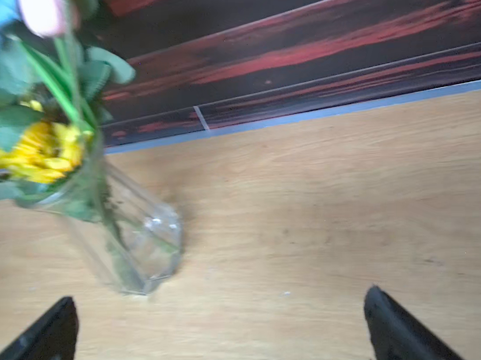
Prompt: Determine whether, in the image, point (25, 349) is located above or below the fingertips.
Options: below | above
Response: below

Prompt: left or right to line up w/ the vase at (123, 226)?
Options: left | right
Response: left

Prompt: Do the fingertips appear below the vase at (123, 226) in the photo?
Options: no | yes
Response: yes

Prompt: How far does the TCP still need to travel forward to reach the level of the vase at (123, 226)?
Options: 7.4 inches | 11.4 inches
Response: 7.4 inches

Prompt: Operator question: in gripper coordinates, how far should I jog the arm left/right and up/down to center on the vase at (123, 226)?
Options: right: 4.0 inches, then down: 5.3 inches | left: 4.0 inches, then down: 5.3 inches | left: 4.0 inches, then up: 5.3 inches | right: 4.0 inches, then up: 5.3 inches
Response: left: 4.0 inches, then down: 5.3 inches

